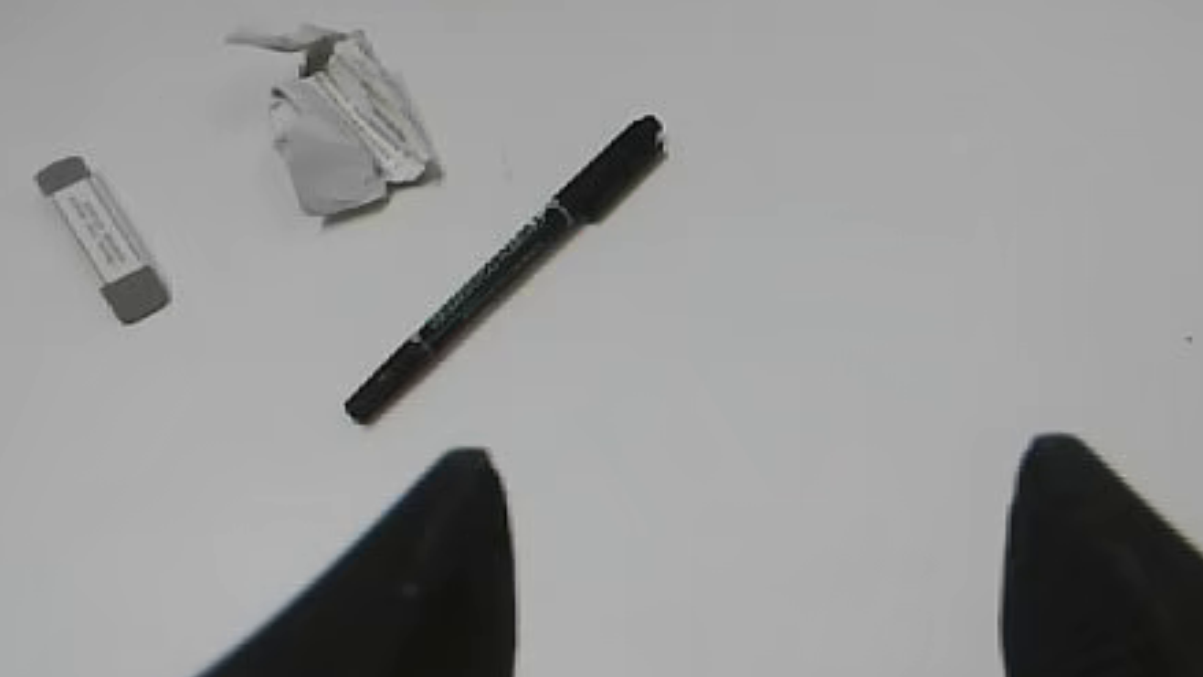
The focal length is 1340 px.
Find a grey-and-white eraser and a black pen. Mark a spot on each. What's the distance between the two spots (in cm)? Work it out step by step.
Grey-and-white eraser: pixel (132, 289), depth ≈ 40.3 cm
Black pen: pixel (590, 195), depth ≈ 42.6 cm
Offset in the image plane ≈ 13.5 cm
Depth offset = 42.6 - 40.3 = 2.3 cm
Total distance = sqrt(offset in the image plane^2 + depth offset^2) = sqrt(13.5^2 + 2.3^2) = 13.7 cm
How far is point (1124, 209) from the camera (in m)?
0.437
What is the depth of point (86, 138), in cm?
44.8
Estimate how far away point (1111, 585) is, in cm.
9.3
